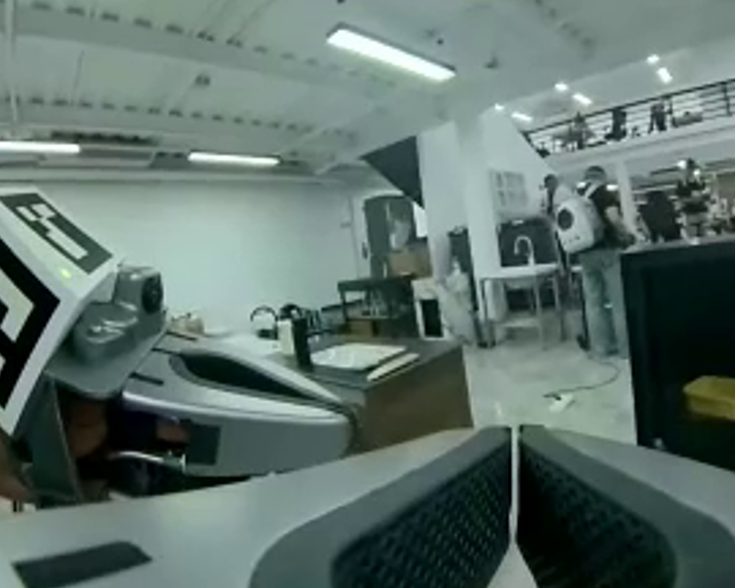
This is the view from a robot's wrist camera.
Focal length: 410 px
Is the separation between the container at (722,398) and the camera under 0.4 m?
No
